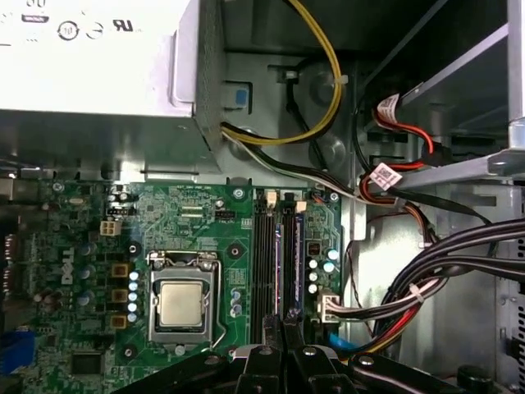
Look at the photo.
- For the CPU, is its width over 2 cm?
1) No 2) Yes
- 2)
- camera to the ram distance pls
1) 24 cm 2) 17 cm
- 1)
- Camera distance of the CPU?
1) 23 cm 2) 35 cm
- 1)
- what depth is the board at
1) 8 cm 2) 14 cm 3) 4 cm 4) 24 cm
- 4)
